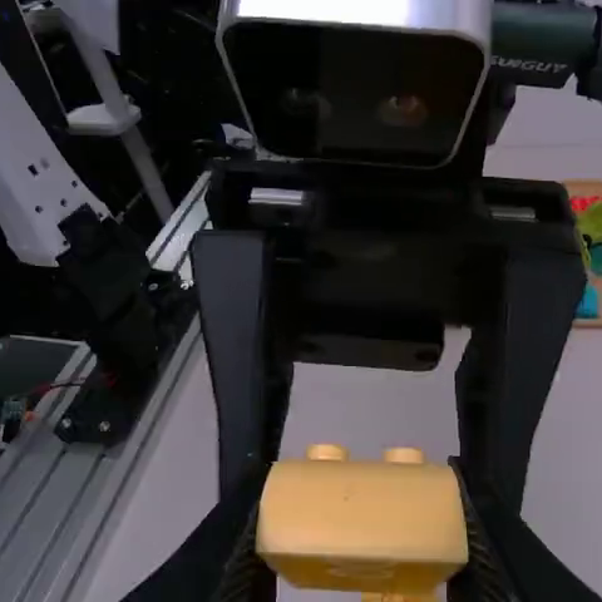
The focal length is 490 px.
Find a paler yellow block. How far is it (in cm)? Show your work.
Location: (345, 526)
Opposite edges: (258, 518), (465, 527)
Size in the image = √((465 − 258)² + (527 − 518)²) = 207 px
Actual size ≈ 3.1 cm
Distance = focal length × actual size / size in the image = 490 × 3.1 / 207 = 7.3 cm
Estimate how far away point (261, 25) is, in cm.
7.6
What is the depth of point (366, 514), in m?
0.073
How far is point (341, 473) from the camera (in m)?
0.080
